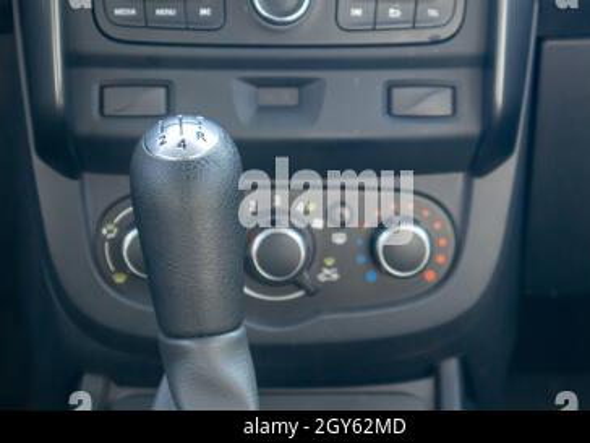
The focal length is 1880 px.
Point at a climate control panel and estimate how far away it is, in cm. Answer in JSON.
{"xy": [312, 258], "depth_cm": 124.3}
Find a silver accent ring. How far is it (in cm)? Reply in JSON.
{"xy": [276, 232], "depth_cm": 123.0}
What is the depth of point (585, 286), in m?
1.423
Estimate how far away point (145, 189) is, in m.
1.028
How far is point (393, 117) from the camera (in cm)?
122.0
